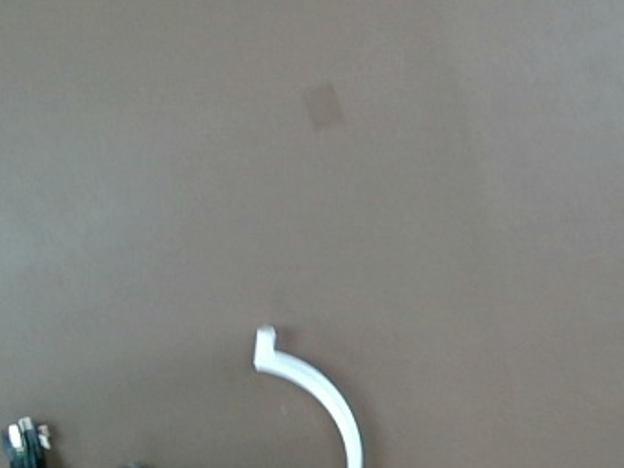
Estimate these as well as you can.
Looking at this photo, what's the depth of the spot at (x=445, y=257)?
A: 1.506 metres
B: 0.726 metres
C: 0.504 metres
D: 1.046 metres
C: 0.504 metres
What's the distance to the white curved strip at (x=355, y=465) from the camera position?
A: 0.107 metres
B: 0.302 metres
C: 0.508 metres
D: 0.180 metres
C: 0.508 metres
What's the z-distance of the spot at (x=0, y=145) from the camera?
A: 0.789 metres
B: 0.557 metres
B: 0.557 metres
Quick one: depth of the spot at (x=459, y=257)?
A: 0.502 metres
B: 0.107 metres
C: 0.232 metres
D: 0.050 metres
A: 0.502 metres
Depth reading at the spot at (x=171, y=239)?
A: 1.176 metres
B: 0.538 metres
C: 0.246 metres
D: 2.568 metres
B: 0.538 metres
